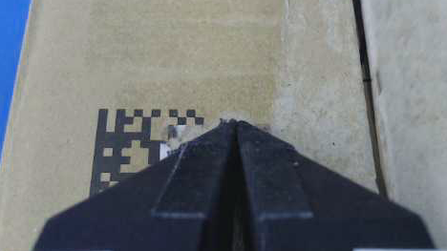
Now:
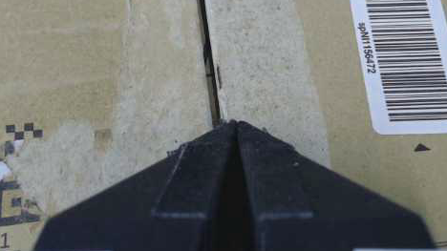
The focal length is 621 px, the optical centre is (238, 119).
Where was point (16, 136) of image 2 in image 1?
[179, 121]
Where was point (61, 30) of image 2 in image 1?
[221, 21]
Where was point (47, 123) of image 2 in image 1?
[208, 112]
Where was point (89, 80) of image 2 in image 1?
[248, 73]
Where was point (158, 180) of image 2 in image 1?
on the gripper
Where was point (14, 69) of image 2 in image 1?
[176, 55]
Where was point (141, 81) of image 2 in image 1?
[300, 80]
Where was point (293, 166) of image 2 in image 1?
on the gripper
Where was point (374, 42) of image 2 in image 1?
out of view
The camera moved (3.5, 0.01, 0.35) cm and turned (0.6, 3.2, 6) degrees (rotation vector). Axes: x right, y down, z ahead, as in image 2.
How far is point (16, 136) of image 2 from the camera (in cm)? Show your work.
Same point in image 1: (179, 121)
Lens distortion: small
Without the rotation = (179, 121) rotated by (-0.6, -3.2, -6) degrees = (145, 136)
Shift in x = 145 - 16 = 129 px
Pixels from centre = 145 - 238 = -93 px
Depth = (focal length · move right - pixels from centre · move ahead) / shift = (621 · 3.5 - (-93) · 0.35) / 129 = (2173.5 - (-32.55)) / 129 = 2206.05 / 129 = 17.1 cm
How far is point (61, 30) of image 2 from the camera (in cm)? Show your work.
Same point in image 1: (221, 21)
Lens distortion: small
Without the rotation = (221, 21) rotated by (-0.6, -3.2, -6) degrees = (176, 31)
Shift in x = 176 - 61 = 115 px
Pixels from centre = 176 - 238 = -62 px
Depth = (focal length · move right - pixels from centre · move ahead) / shift = (621 · 3.5 - (-62) · 0.35) / 115 = (2173.5 - (-21.7)) / 115 = 2195.2 / 115 = 19.1 cm
